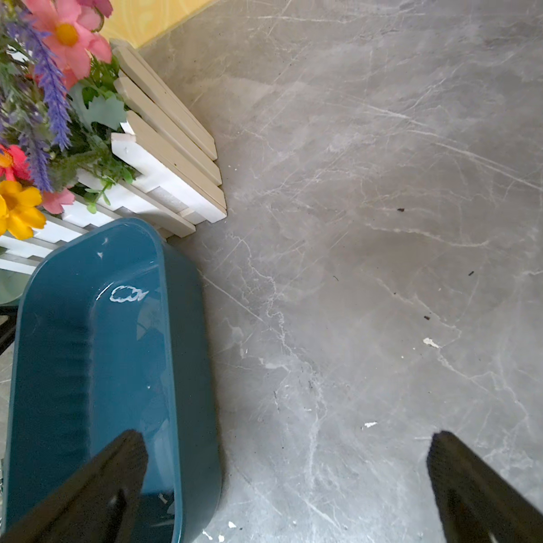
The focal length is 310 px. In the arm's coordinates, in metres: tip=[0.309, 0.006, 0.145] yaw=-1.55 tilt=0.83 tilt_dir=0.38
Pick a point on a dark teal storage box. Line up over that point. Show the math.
Dark teal storage box: pixel (110, 363)
Going straight down, the gripper lands at: (353, 404)
Offset right in the image ≈ -0.239 m
Offset up in the image ≈ 0.026 m
Image right, in the arm's axes = (cos(yaw), sin(yaw)) = (cos(-1.55), sin(-1.55)) = (0.021, -1.000)
Image up, in the arm's axes = (-sin(yaw), cos(yaw)) = (1.000, 0.021)
Move = offset right × image right + offset up × image up = -0.239 × (0.021, -1.000) + 0.026 × (1.000, 0.021) = (0.021, 0.240) m
New position = tip + move = (0.309, 0.006) + (0.021, 0.240) = (0.330, 0.246) m
Distance to move = √(0.021² + 0.240²) = 0.241 m
Already lined up (within 0.02 m)? 0.241 ≥ 0.02, so no
